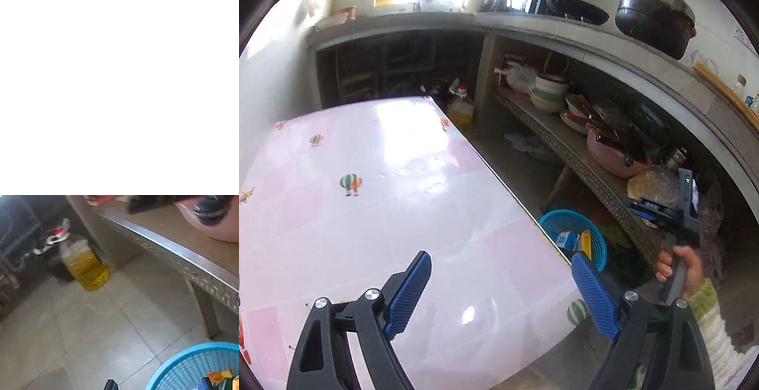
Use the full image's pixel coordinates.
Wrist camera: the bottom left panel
Need depth of the oil jug seen at (x=86, y=265) from the camera. No need to be exact.
The depth is 104 centimeters.
I need to know which is nearer the camera, the spot at pixel (x=49, y=298) or the spot at pixel (x=76, y=217).
The spot at pixel (x=76, y=217) is closest.
how far is the spot at pixel (x=12, y=232) from the oil jug seen at (x=86, y=265) in real life
No need to be exact.
Roughly 64 centimeters in a straight line.
the spot at pixel (x=148, y=246) further from lens than the spot at pixel (x=145, y=297)
Write 1 for yes and 0 for no.
0
Which one is less deep in the scene, the spot at pixel (x=12, y=232) or the spot at pixel (x=29, y=351)?
The spot at pixel (x=29, y=351) sits closer.
How far away does the spot at pixel (x=214, y=371) sit from the point where this was shot? No need to be exact.
Approximately 39 centimeters.
How far do you reckon the spot at pixel (x=148, y=246) is from the spot at pixel (x=76, y=217)? No need to be exact.
Roughly 71 centimeters.
